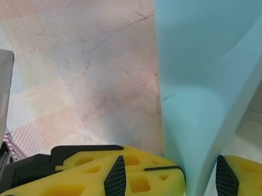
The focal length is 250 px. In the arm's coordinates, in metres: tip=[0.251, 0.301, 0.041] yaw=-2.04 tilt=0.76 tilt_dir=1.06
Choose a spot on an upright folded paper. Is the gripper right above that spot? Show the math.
Upright folded paper: at (214, 65)
Going straight down, the gripper lands at: (216, 130)
Gap right in the picture ≈ -0.003 m
Gap up in the picture ≈ 0.031 m
Picture right, in the arm's axes = (cos(yaw), sin(yaw)) = (cos(-2.04), sin(-2.04)) = (-0.452, -0.892)
Picture up, in the arm's axes = (-sin(yaw), cos(yaw)) = (0.892, -0.452)
Move = gap right · picture right + gap up · picture up = -0.003 · (-0.452, -0.892) + 0.031 · (0.892, -0.452) = (0.029, -0.011) m
Target = tip + move = (0.251, 0.301) + (0.029, -0.011) = (0.280, 0.290) m
Length of the move = √(0.029² + (-0.011)²) = 0.031 m
Lined up (within 0.02 m)? 0.031 ≥ 0.02, so no
